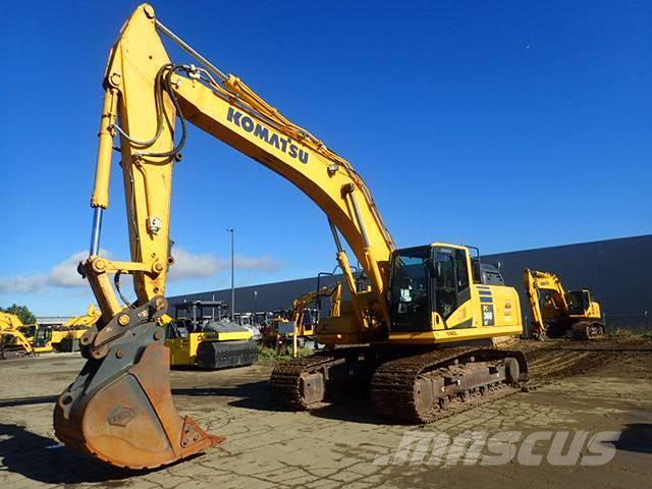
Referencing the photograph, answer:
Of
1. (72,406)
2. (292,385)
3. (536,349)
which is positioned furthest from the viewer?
(536,349)

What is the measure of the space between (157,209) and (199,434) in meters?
2.89

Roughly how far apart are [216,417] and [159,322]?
367cm

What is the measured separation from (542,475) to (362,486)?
1947mm

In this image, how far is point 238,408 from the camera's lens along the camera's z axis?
34.3ft

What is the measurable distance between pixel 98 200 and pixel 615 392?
10552mm

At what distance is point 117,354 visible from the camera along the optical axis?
5.82 meters

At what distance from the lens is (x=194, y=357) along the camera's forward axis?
18641mm

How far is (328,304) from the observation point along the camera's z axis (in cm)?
4353

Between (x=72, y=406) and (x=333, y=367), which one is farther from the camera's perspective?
(x=333, y=367)

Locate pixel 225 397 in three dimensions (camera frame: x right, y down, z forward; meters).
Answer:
(-2.23, 3.40, 11.95)

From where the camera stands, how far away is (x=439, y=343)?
9.91 meters

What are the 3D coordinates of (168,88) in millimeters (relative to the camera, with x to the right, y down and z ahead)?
(-2200, -2186, 7520)

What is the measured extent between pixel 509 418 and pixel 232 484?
501 centimetres

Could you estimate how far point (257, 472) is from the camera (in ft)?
19.9

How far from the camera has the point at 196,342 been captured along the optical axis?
61.7 feet

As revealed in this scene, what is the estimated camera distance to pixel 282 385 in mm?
9656

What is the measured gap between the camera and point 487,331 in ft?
34.2

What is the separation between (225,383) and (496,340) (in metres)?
7.33

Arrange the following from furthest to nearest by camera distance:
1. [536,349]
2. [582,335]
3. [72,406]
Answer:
[582,335], [536,349], [72,406]

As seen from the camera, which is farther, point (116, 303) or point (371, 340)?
point (371, 340)

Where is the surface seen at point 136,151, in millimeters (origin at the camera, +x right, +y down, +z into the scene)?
(-2492, -1222, 7055)

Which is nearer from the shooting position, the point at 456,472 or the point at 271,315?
the point at 456,472
